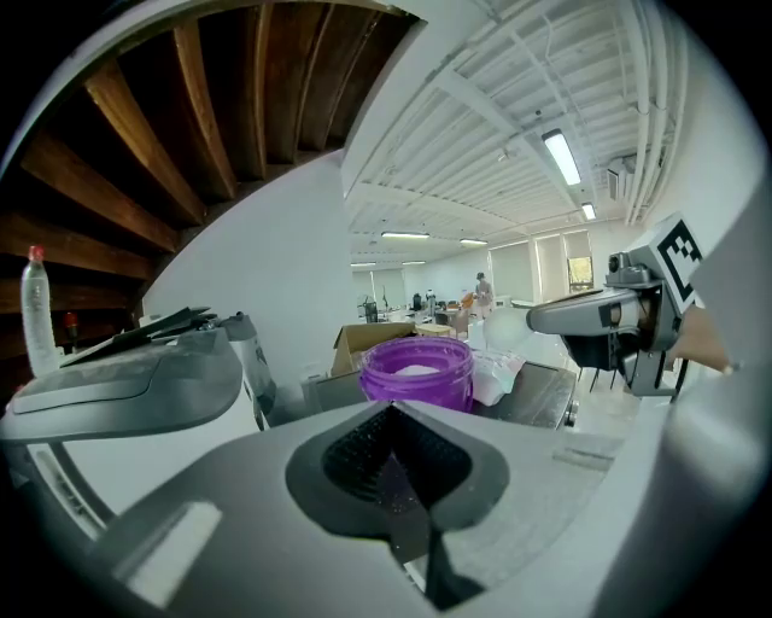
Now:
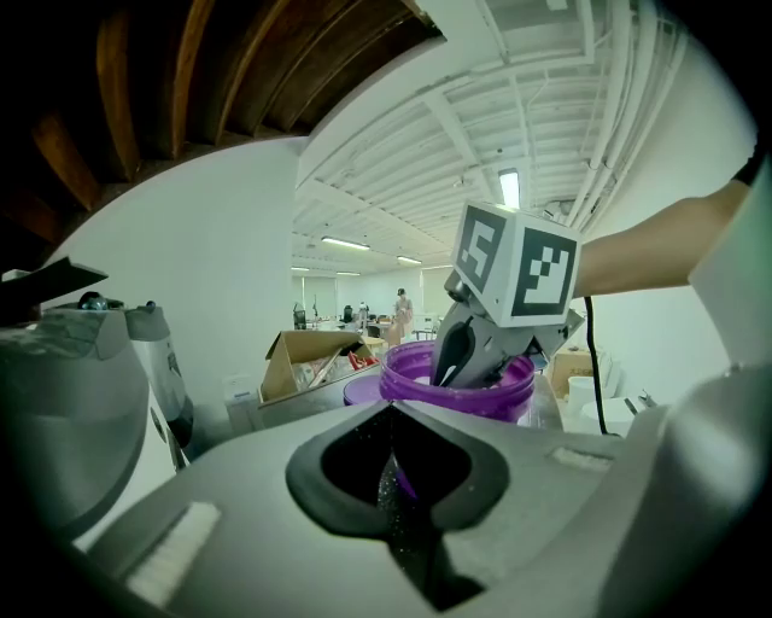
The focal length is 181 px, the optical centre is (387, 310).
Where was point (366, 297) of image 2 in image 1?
[434, 284]
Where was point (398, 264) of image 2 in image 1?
[463, 248]
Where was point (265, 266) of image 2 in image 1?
[329, 271]
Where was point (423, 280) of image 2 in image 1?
[493, 261]
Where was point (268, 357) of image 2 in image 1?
[335, 347]
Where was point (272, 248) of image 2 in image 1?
[332, 255]
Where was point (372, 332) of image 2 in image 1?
[440, 319]
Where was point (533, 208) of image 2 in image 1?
[595, 168]
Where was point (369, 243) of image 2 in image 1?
[429, 231]
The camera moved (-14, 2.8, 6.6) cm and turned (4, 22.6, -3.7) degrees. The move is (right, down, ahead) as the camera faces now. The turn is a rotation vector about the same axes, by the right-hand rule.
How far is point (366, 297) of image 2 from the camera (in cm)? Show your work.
Match in image 1: (434, 284)
Lens distortion: small
Without the rotation = (434, 284) rotated by (-4, -22.6, 3.7) degrees = (362, 298)
Shift in x = 362 - 366 = -4 px, too small to triangulate
Depth ≈ 489.4 cm
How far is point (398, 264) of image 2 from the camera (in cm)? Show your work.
Match in image 1: (463, 248)
Lens distortion: small
Without the rotation = (463, 248) rotated by (-4, -22.6, 3.7) degrees = (390, 269)
Shift in x = 390 - 398 = -8 px, too small to triangulate
Depth ≈ 479.3 cm
